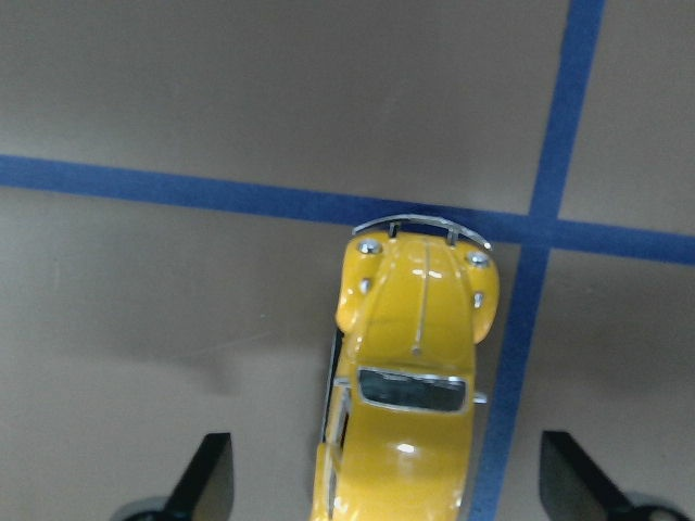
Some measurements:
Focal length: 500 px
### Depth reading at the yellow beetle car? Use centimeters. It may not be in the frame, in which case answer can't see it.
Roughly 14.0 cm.

